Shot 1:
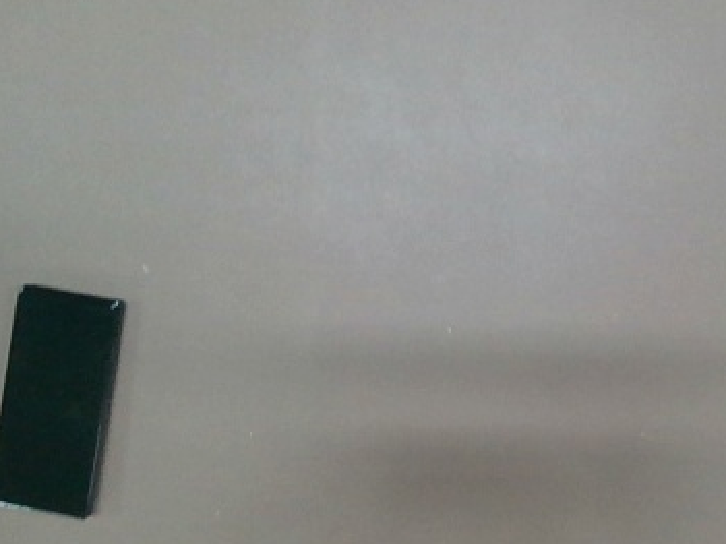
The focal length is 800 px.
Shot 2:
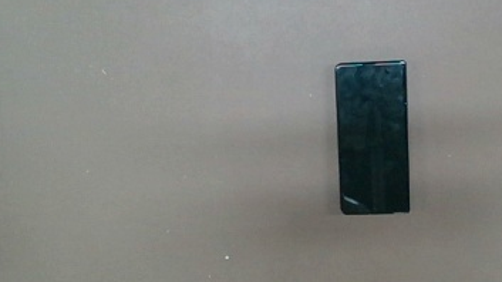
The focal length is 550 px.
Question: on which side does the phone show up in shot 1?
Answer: Left

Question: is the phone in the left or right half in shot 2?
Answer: Right

